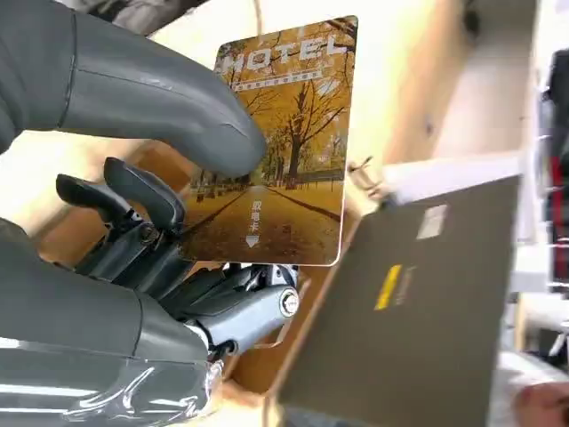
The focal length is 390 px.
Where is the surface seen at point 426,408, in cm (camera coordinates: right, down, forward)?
(12.7, 17.5, 34.9)

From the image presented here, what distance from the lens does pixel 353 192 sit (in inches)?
25.54

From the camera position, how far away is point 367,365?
0.42 meters

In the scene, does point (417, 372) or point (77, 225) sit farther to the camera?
point (417, 372)

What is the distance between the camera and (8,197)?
226mm

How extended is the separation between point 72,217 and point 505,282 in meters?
0.41

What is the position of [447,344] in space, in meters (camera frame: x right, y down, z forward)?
(0.162, 0.131, 0.389)

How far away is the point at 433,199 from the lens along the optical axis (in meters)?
0.60

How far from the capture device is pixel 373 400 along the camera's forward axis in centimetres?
38.6

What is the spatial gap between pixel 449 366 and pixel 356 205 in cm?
33.0

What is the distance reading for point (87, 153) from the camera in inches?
10.57

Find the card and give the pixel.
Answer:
[281,151]

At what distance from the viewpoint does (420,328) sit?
0.42m

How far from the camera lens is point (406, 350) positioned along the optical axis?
413mm

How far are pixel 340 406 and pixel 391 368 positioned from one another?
6.6 cm

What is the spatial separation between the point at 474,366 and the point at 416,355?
2.30 inches
